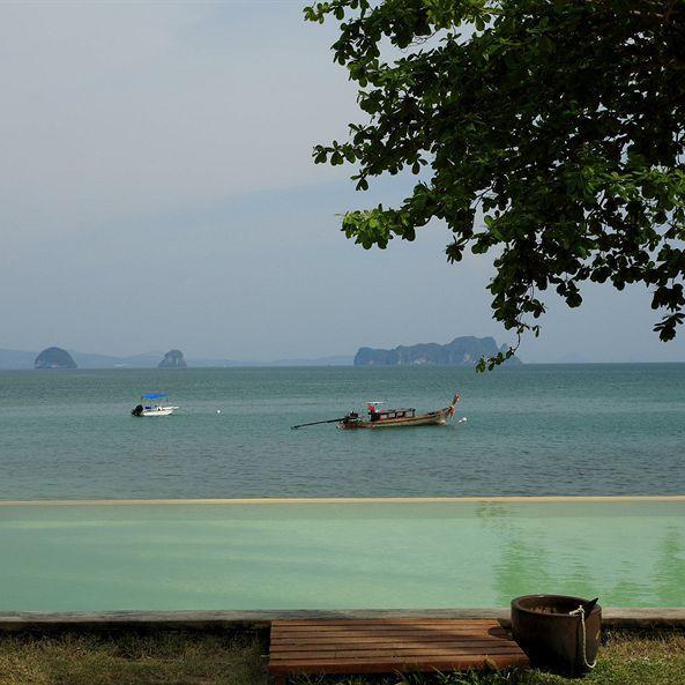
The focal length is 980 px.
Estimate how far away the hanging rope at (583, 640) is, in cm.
509.8
